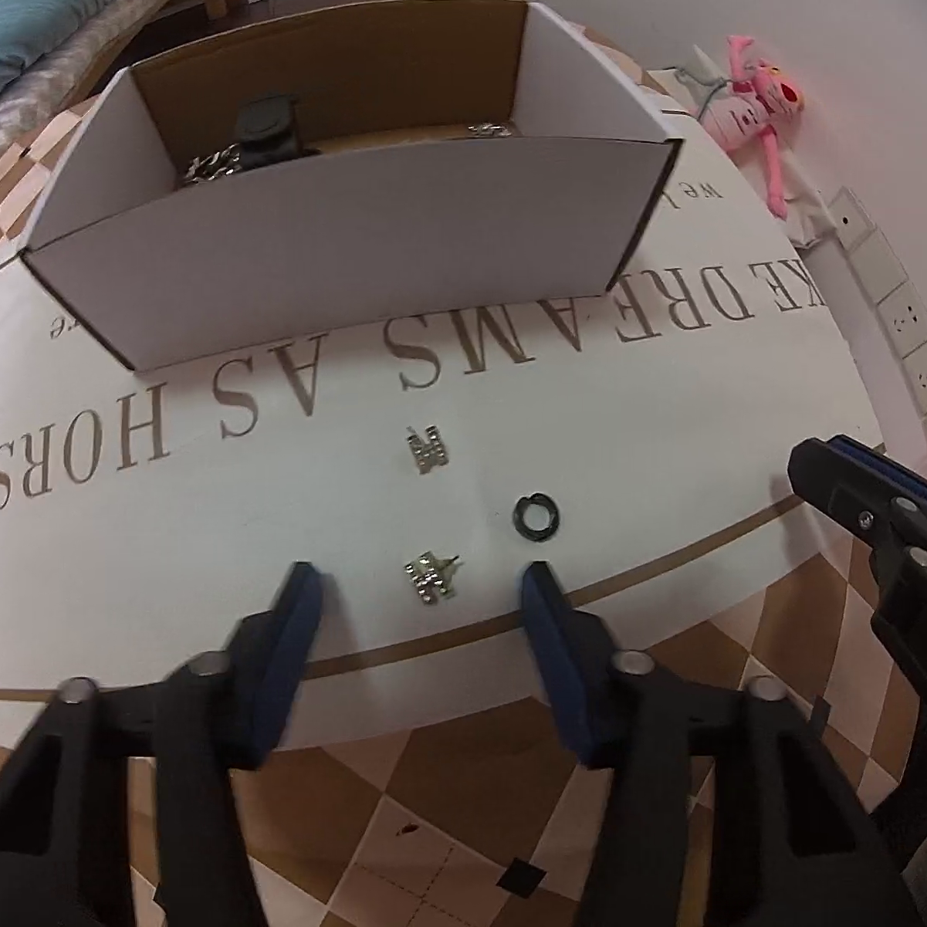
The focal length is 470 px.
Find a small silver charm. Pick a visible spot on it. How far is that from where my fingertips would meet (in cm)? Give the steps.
Where the fingertips would meet: pixel (416, 571), depth ≈ 13.1 cm
Small silver charm: pixel (430, 573), depth ≈ 12.7 cm
Forward = object depth − fingertip depth = 12.7 − 13.1 = -0.4 cm
Right of the fingertips ≈ 0.4 cm
Down from the fingertips ≈ 0.0 cm
Straight-line distance = √(forward² + right² + down²) = √((-0.4)² + 0.4² + 0.0²) = 0.6 cm
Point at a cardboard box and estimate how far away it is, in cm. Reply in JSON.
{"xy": [408, 218], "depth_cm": 11.1}
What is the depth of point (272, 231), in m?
0.106
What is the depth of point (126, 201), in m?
0.135
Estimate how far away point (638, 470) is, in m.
0.136
